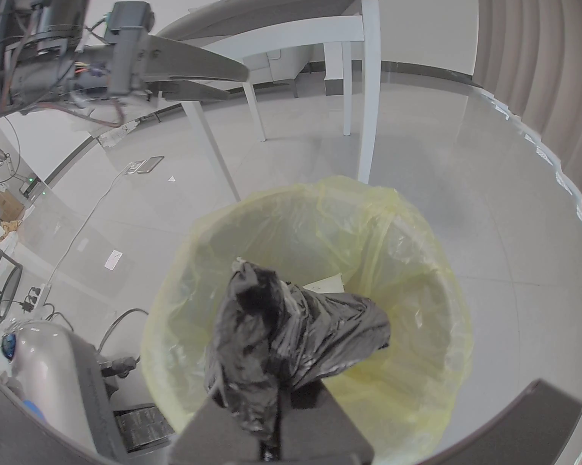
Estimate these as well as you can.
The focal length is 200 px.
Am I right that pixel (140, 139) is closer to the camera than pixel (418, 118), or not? no
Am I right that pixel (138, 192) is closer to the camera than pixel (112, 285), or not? no
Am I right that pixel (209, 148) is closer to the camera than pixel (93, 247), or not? yes
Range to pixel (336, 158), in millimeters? about 622 mm
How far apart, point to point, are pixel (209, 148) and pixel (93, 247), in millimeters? about 661 mm
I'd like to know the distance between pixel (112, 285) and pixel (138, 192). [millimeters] about 465 mm
